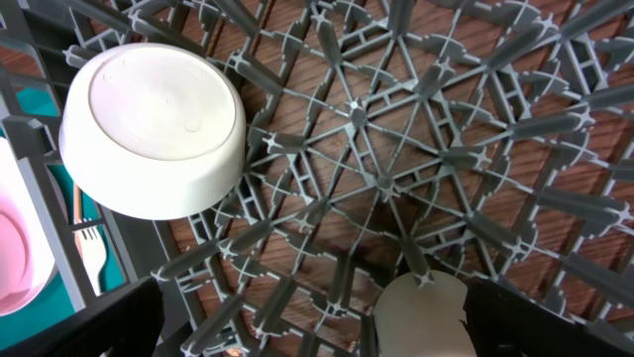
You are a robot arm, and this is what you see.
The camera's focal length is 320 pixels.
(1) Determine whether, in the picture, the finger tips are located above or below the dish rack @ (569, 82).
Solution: below
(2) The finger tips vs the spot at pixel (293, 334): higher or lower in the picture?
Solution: higher
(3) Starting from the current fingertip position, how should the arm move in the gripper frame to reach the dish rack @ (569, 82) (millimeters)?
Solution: 184 mm right, 37 mm up and 168 mm forward
